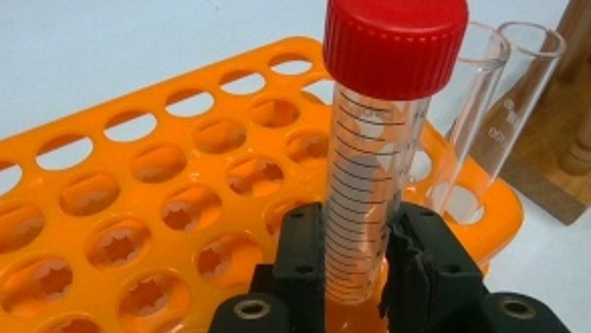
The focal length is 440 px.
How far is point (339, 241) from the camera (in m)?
0.088
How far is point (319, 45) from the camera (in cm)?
18.5
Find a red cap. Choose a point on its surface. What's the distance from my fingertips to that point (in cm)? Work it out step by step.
Where the fingertips would meet: pixel (354, 256), depth ~ 11.4 cm
Red cap: pixel (396, 23), depth ~ 4.9 cm
Forward = object depth - fingertip depth = 4.9 - 11.4 = -6.5 cm
Right of the fingertips ~ -0.1 cm
Down from the fingertips ~ -3.0 cm
Straight-line distance = sqrt(forward**2 + right**2 + down**2) = sqrt((-6.5)**2 + (-0.1)**2 + (-3.0)**2) = 7.2 cm
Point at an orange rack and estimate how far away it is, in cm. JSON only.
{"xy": [79, 235], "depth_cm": 12.4}
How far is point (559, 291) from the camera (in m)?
0.175
